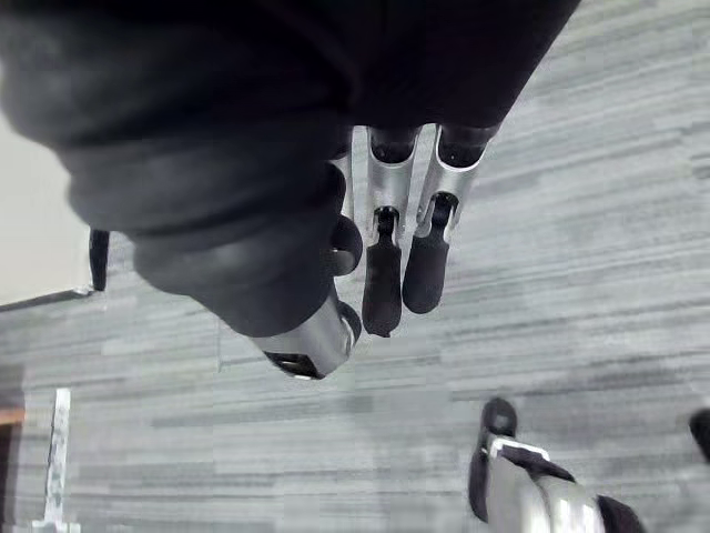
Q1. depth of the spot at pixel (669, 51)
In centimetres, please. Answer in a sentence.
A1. In this image, the depth of the spot at pixel (669, 51) is roughly 58.2cm.

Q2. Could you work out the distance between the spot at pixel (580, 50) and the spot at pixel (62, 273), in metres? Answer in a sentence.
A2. The vector from the spot at pixel (580, 50) to the spot at pixel (62, 273) has a length of 1.291m.

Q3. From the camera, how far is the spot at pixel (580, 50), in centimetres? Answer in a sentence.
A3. Measured from the camera, the spot at pixel (580, 50) is 63.1cm away.

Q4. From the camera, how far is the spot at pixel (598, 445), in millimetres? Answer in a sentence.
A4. Measured from the camera, the spot at pixel (598, 445) is 545mm away.

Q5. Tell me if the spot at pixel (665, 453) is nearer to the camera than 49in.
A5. Yes.

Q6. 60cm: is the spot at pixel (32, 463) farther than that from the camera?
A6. Yes.

